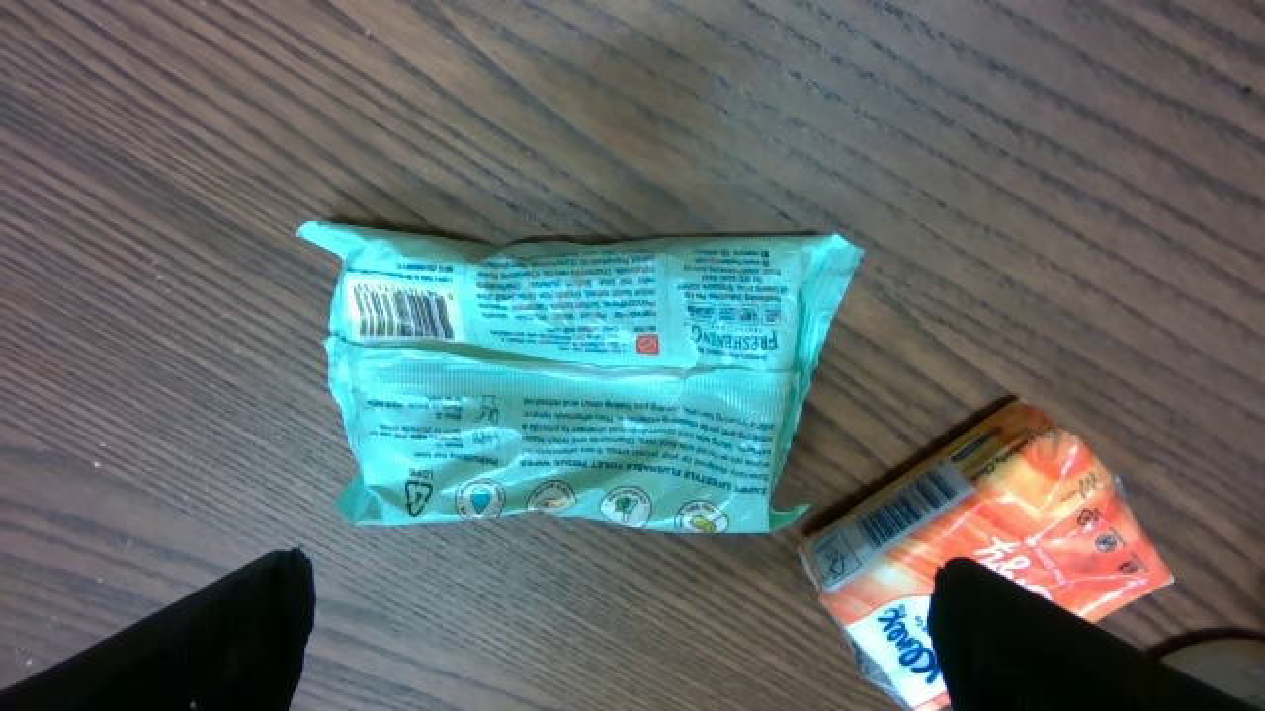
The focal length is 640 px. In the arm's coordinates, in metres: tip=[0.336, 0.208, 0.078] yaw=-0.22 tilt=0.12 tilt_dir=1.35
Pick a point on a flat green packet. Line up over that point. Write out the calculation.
Flat green packet: at (574, 386)
Going straight down, the gripper lands at: (627, 419)
Gap right in the picture ≈ -0.013 m
Gap up in the picture ≈ 0.008 m
Picture right, in the arm's axes = (cos(yaw), sin(yaw)) = (cos(-0.22), sin(-0.22)) = (0.976, -0.218)
Picture up, in the arm's axes = (-sin(yaw), cos(yaw)) = (0.218, 0.976)
Move = gap right · picture right + gap up · picture up = -0.013 · (0.976, -0.218) + 0.008 · (0.218, 0.976) = (-0.011, 0.011) m
Goal = tip + move = (0.336, 0.208) + (-0.011, 0.011) = (0.325, 0.219) m
Distance to move = √((-0.011)² + 0.011²) = 0.016 m
Lined up before moving (within 0.02 m)? 0.016 < 0.02, so yes
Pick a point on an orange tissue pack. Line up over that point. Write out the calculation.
Orange tissue pack: at (991, 544)
Going straight down, the gripper lands at: (627, 419)
Gap right in the picture ≈ 0.091 m
Gap up in the picture ≈ -0.031 m
Picture right, in the arm's axes = (cos(yaw), sin(yaw)) = (cos(-0.22), sin(-0.22)) = (0.976, -0.218)
Picture up, in the arm's axes = (-sin(yaw), cos(yaw)) = (0.218, 0.976)
Move = gap right · picture right + gap up · picture up = 0.091 · (0.976, -0.218) + (-0.031) · (0.218, 0.976) = (0.082, -0.050) m
Goal = tip + move = (0.336, 0.208) + (0.082, -0.050) = (0.418, 0.158) m
Distance to move = √(0.082² + (-0.050)²) = 0.096 m
Lined up before moving (within 0.02 m)? 0.096 ≥ 0.02, so no
